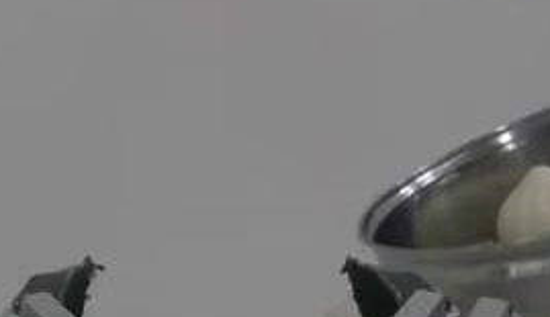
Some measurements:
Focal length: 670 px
Of the point at (530,230) and the point at (295,197), the more distant from the viewpoint is the point at (295,197).
Seen from the camera, the point at (387,58) lies at a depth of 68.6 centimeters.
Relative to the camera, the point at (328,313) sits at a depth of 70.1 centimeters.
The point at (293,250) has a depth from the camera of 68.9 centimeters.
The point at (97,160) and the point at (373,156) are 27.4 centimeters apart.
The camera's distance to the point at (373,156) comes out to 69.2 centimeters.
